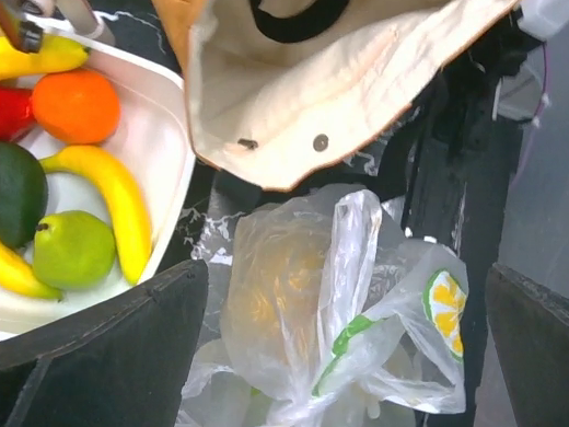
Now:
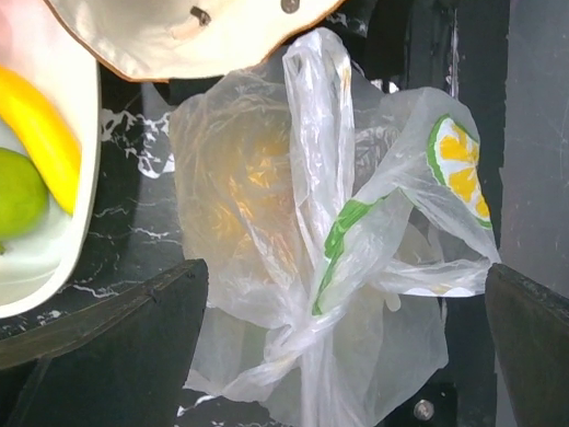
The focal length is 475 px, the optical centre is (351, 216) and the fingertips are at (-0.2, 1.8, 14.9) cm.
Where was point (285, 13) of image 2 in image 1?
[315, 151]
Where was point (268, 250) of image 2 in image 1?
[290, 338]
